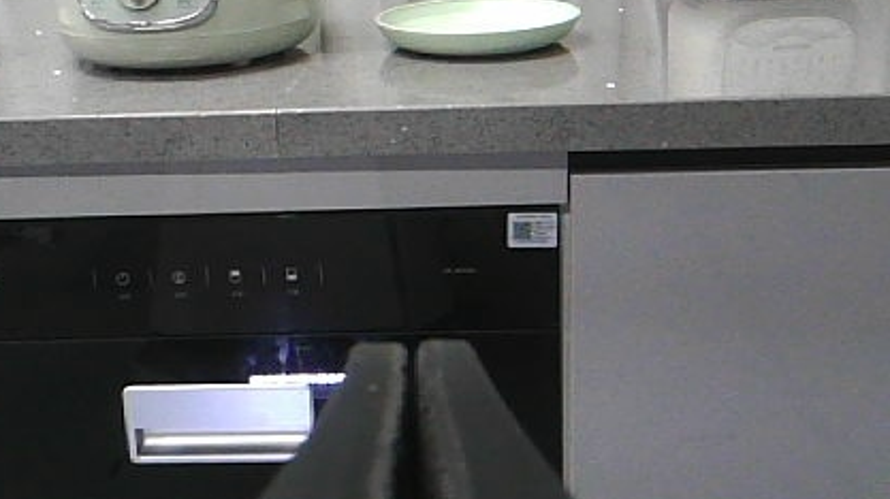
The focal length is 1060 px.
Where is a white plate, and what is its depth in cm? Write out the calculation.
Pixel: (410, 28)
Opposite edges: (378, 25), (573, 25)
Size in the image = 573 - 378 = 195 px
True size: about 19.8 cm
Distance from the camera = focal length * true size / size in the image = 1060 * 19.8 / 195 = 107.6 cm
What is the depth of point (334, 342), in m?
0.92
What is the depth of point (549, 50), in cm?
99.7
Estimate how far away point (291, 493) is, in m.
0.08
